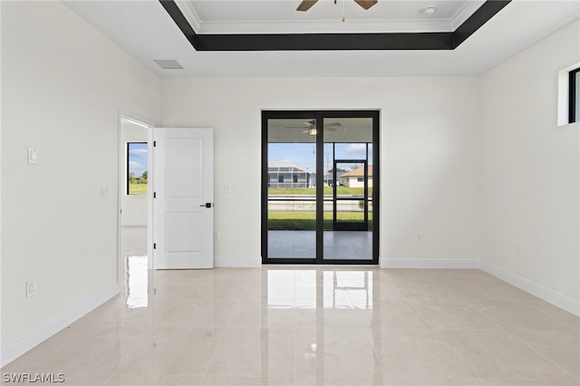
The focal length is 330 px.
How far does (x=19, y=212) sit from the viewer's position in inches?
96.3

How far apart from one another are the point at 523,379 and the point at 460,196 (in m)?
3.17

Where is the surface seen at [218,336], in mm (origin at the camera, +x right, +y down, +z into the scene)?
(-576, 1163, 2691)

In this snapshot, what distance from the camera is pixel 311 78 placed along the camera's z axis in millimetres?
4906

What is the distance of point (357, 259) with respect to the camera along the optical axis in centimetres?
511

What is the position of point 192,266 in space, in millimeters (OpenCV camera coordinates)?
(-1417, 1074, 4836)

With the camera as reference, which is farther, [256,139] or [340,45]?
[256,139]

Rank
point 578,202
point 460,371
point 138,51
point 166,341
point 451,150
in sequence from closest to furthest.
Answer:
point 460,371, point 166,341, point 578,202, point 138,51, point 451,150

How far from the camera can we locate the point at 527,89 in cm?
386

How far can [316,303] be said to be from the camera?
3.43 metres

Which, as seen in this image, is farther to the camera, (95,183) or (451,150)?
(451,150)

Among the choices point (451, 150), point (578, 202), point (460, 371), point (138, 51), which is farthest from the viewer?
point (451, 150)

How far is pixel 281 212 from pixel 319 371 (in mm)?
3111

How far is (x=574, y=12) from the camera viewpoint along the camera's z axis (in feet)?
9.94

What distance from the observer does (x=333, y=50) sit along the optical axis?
3930 millimetres

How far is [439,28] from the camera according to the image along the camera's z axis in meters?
3.88

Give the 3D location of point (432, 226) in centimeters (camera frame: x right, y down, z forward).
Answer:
(211, 49, 491)

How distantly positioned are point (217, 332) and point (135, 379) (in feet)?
2.46

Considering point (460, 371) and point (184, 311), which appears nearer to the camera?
point (460, 371)

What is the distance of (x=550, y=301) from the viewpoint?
3504 mm

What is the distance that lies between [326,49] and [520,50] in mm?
2262

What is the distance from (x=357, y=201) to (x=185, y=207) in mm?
2623

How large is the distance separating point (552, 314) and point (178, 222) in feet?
14.8
